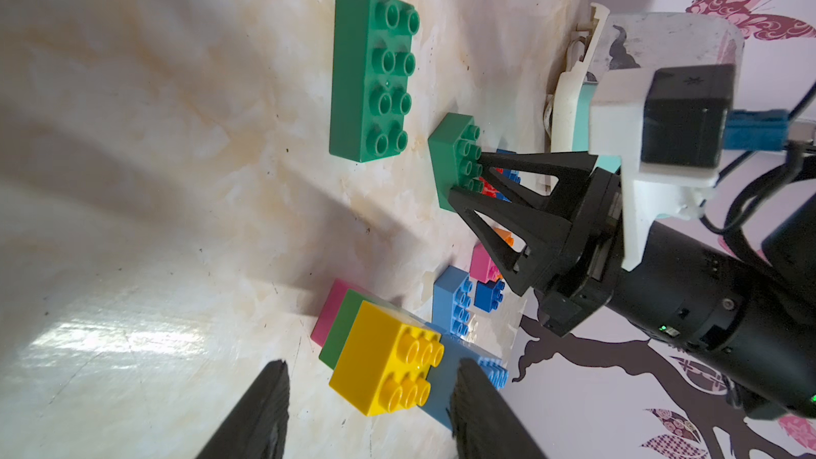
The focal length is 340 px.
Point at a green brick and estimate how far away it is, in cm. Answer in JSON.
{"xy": [375, 26], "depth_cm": 13.3}
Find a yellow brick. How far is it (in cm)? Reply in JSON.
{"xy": [392, 349], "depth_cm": 12.1}
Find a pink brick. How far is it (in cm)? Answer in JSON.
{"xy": [484, 271], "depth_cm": 34.8}
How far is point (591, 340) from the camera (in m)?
0.708
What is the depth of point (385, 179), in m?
0.196
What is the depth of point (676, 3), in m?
0.549
